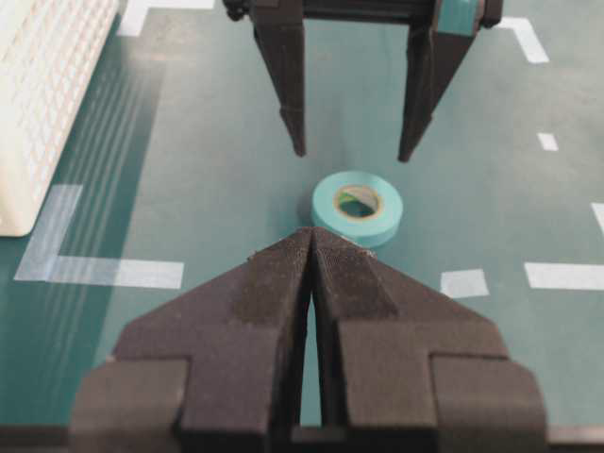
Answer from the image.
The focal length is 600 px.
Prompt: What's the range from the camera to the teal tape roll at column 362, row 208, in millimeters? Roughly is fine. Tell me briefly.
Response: Roughly 374 mm from the viewpoint.

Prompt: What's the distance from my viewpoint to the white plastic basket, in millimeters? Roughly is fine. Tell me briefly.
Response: 339 mm or so.

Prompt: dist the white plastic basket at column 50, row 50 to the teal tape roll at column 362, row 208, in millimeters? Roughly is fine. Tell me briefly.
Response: Somewhere around 204 mm.

